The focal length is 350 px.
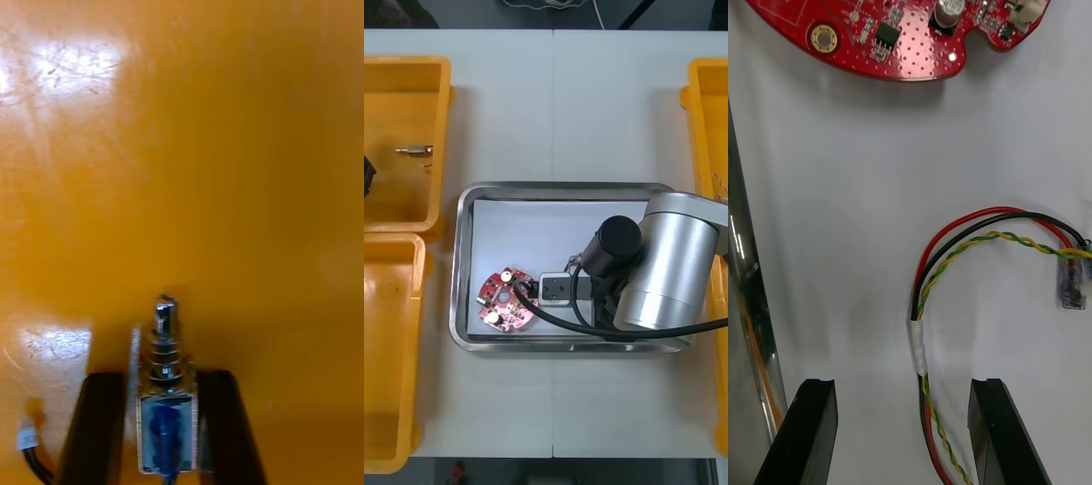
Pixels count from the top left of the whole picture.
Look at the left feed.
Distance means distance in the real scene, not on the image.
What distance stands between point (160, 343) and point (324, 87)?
0.072 metres

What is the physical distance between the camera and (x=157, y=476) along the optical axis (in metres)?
0.117

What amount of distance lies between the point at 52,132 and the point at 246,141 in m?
0.042

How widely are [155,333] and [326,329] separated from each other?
0.046 meters

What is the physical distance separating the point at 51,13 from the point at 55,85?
0.043 ft

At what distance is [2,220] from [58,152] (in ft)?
0.070

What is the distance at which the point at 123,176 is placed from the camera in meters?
0.076

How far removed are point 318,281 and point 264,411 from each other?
4.5 centimetres

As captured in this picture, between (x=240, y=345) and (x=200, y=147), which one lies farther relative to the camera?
(x=240, y=345)

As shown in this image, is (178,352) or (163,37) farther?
(178,352)

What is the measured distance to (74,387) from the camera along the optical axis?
3.93 inches

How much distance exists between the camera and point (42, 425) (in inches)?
4.13

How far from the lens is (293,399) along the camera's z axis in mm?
108

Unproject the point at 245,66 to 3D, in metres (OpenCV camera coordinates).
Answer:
(0.013, -0.036, 0.069)

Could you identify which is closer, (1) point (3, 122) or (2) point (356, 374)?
(1) point (3, 122)

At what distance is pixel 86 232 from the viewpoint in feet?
0.266

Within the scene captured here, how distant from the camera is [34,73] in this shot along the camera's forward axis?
0.217 feet

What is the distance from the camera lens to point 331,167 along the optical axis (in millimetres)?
79

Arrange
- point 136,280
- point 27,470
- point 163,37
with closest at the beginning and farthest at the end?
1. point 163,37
2. point 136,280
3. point 27,470

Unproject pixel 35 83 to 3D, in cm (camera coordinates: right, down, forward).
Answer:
(-3.0, -3.2, 6.7)

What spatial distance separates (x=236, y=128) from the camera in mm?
74

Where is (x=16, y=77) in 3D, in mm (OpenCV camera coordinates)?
(-34, -34, 66)

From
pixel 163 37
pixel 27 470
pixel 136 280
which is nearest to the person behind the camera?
pixel 163 37
